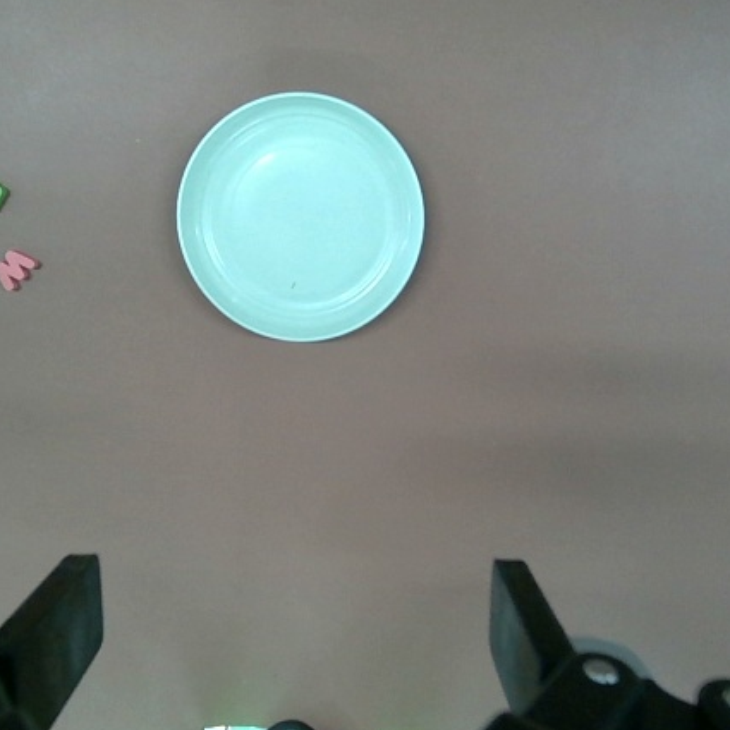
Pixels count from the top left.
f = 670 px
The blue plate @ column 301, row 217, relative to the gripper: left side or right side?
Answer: left
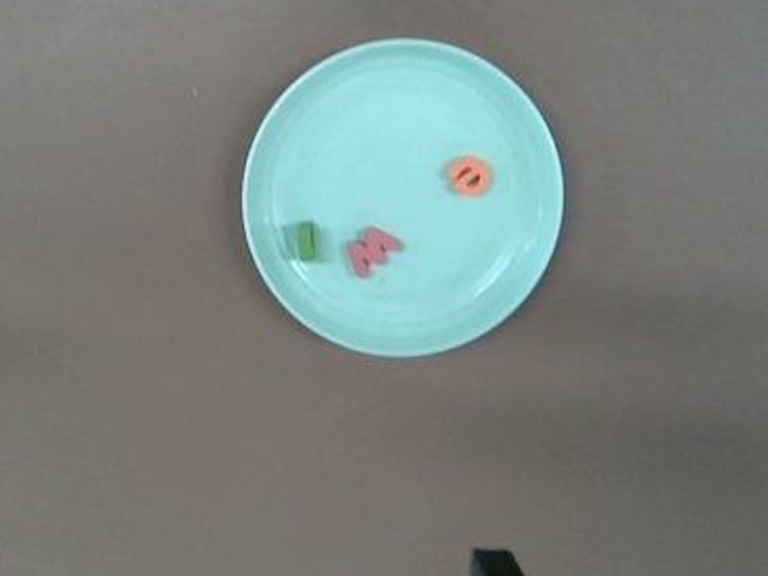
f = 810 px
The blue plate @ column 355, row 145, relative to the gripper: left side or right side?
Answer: right
